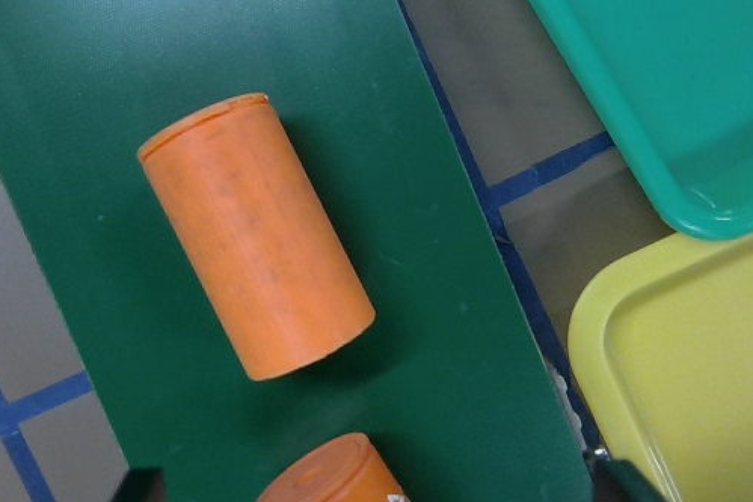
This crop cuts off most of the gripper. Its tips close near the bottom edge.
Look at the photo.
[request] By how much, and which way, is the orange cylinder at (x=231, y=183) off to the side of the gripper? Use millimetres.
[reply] 40 to the left
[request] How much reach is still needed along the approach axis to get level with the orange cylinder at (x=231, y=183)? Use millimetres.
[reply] 59
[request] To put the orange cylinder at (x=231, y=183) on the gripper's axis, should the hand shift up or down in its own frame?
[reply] up
